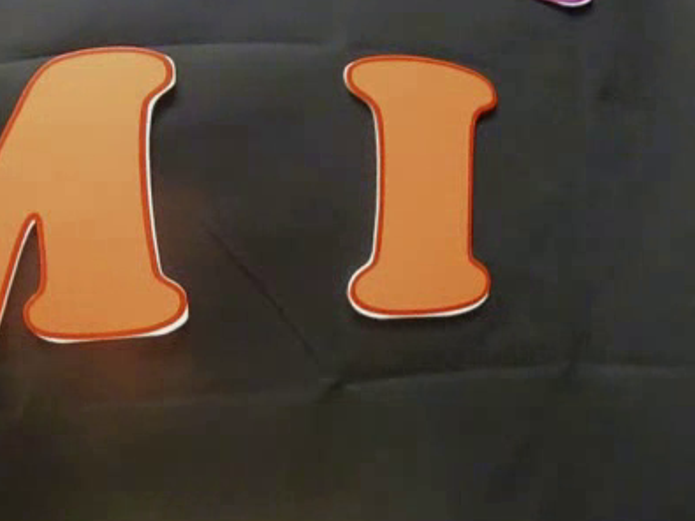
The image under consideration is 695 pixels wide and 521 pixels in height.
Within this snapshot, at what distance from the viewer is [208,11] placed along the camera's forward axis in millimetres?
515

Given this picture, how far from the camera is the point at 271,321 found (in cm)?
56.4

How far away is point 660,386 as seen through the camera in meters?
0.72

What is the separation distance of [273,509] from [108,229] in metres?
0.40

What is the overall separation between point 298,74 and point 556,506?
2.310 feet

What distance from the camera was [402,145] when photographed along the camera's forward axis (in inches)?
23.13

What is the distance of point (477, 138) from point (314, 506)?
1.708 feet

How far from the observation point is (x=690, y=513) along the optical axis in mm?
685

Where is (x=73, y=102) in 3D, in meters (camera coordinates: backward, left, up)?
(-0.470, 0.241, 0.186)

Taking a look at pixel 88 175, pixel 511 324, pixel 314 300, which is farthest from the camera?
pixel 511 324

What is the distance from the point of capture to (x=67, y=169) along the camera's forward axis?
0.47 metres

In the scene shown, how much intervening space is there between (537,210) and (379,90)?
0.24m

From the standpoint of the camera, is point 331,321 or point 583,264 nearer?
point 331,321

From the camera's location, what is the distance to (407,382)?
618 millimetres

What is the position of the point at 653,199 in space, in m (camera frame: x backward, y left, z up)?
(-0.712, -0.437, 0.130)

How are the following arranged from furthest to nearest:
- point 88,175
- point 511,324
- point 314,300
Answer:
point 511,324, point 314,300, point 88,175

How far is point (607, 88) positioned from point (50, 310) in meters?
0.75

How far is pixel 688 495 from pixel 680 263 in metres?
0.39

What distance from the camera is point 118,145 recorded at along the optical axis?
490 millimetres

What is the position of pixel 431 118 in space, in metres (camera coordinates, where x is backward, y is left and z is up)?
(-0.596, -0.097, 0.180)

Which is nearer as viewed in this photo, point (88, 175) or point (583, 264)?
point (88, 175)

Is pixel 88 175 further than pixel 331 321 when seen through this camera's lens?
No

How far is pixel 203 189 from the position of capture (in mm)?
528
